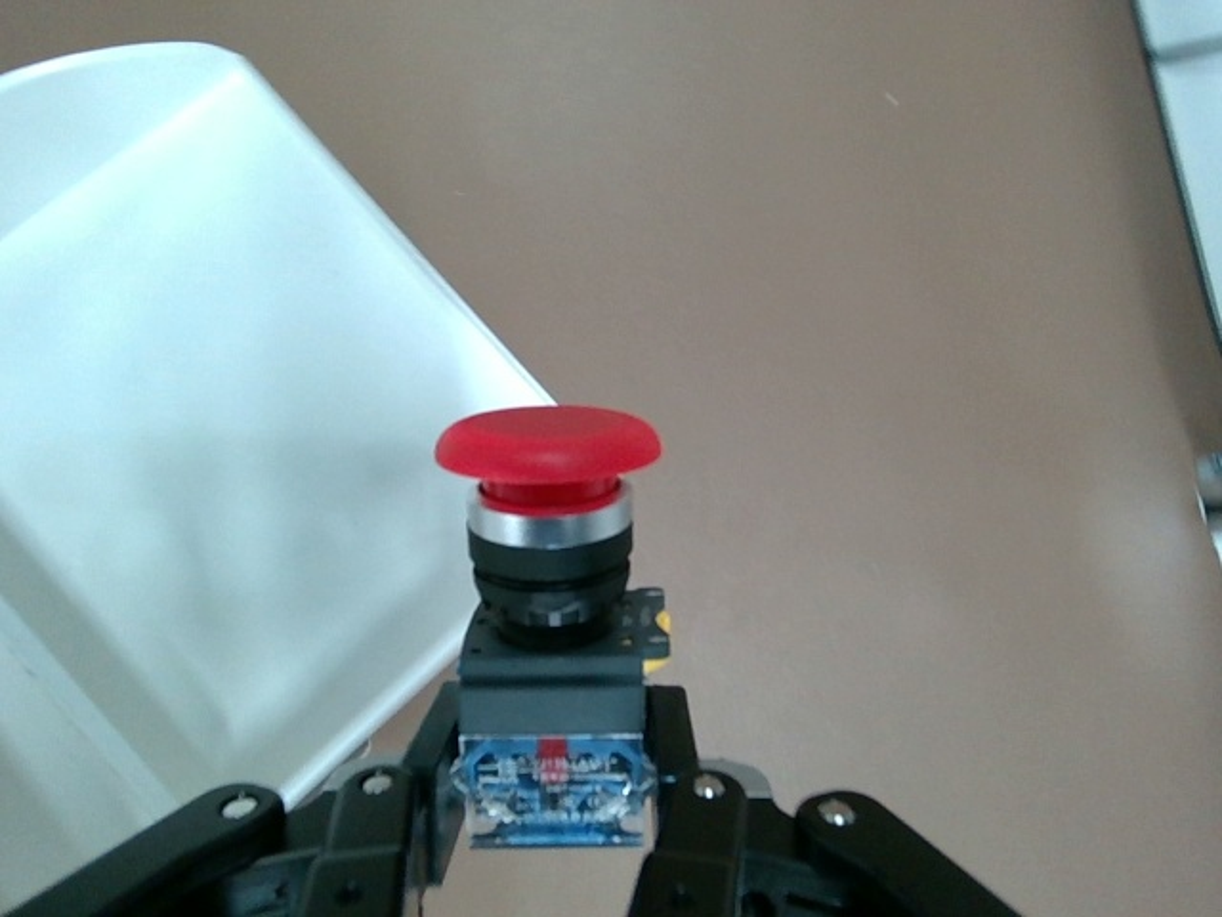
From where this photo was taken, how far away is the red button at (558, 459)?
117 mm
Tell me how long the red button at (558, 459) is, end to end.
37 mm
